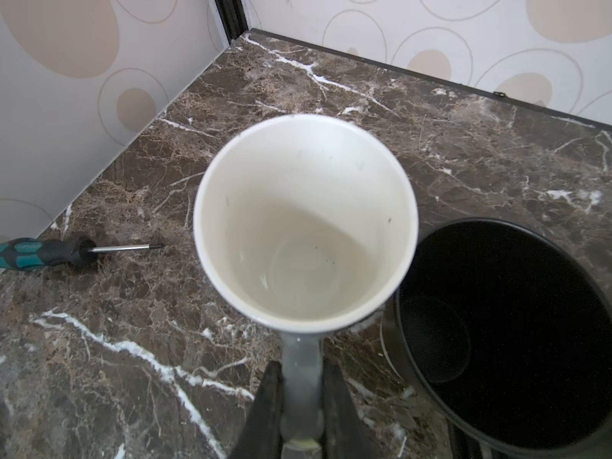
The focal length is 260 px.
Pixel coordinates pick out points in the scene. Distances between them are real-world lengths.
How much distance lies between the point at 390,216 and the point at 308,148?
4.5 centimetres

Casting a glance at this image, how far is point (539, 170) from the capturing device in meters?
0.252

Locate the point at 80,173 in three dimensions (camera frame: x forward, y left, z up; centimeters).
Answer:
(34.1, 30.4, 7.2)

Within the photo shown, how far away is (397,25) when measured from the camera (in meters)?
0.327

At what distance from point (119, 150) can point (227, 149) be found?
37.5 centimetres

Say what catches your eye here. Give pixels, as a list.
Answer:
- mug [305, 222]

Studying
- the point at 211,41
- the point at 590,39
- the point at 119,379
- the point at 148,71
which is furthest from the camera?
the point at 211,41

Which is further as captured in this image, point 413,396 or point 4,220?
point 4,220

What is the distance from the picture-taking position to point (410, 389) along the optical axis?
7.40 inches

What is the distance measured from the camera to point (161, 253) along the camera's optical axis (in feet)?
0.830

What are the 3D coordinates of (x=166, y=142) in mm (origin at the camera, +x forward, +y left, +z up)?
(316, 173, 102)

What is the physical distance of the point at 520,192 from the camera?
0.800ft

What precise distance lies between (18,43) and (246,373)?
373mm

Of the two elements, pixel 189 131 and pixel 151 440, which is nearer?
pixel 151 440

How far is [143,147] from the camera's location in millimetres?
317

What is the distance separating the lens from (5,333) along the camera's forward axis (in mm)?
234

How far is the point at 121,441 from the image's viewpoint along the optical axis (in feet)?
0.626

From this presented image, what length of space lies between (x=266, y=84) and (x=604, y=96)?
0.383 meters
